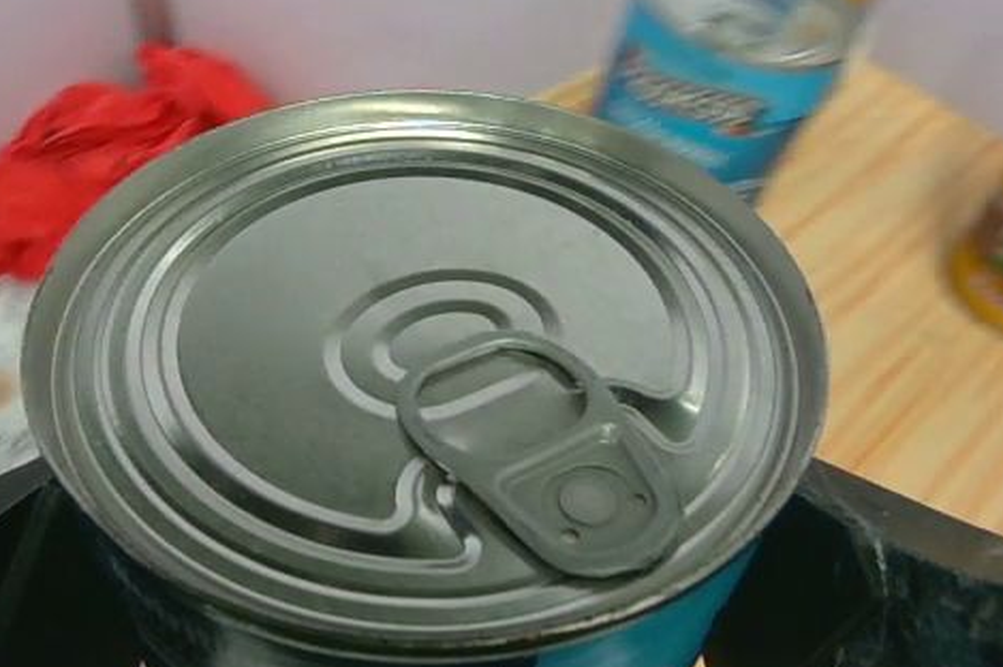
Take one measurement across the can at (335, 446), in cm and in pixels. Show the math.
Actual span ≈ 7.2 cm
Endpoints: (41, 446), (811, 446)
Apparent span = 811 - 41 = 770 px
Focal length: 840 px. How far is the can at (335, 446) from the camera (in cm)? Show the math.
Depth = focal length * actual span / apparent span = 840 * 7.2 / 770 = 7.9 cm
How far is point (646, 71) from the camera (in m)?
0.316
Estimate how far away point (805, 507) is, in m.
0.092
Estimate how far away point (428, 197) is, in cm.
10.3
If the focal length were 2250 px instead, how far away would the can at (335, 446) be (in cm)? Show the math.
Depth = focal length * actual span / apparent span = 2250 * 7.2 / 770 = 21.0 cm
